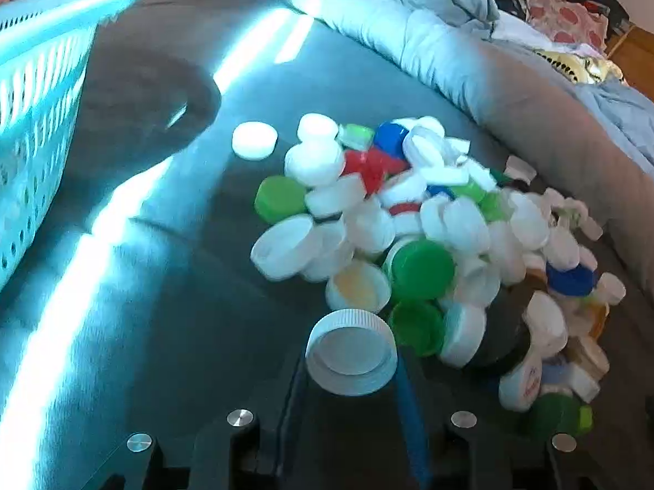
Jaw opening for the white cap at (x=352, y=347) (m)? Leave out the unit. Answer: 0.031
Depth of the white cap at (x=352, y=347) from the viewer (m)? Leave out the unit. Answer: 0.114
